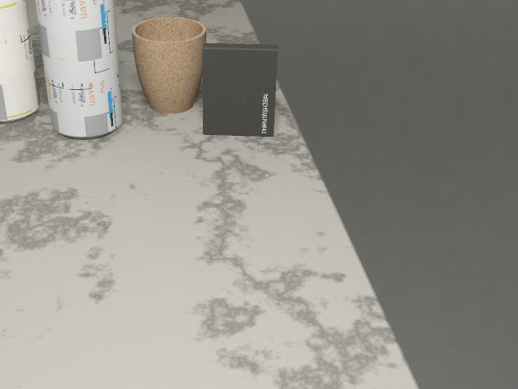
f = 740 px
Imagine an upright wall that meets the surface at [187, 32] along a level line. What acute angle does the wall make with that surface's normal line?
88 degrees.
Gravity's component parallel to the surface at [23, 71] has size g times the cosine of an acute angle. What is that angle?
0 degrees.
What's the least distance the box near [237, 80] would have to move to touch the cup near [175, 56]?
1 inch.
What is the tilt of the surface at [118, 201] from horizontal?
0 degrees.
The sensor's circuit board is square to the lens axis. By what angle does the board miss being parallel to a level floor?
58 degrees.
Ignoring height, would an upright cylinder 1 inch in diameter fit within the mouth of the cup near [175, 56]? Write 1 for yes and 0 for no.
1
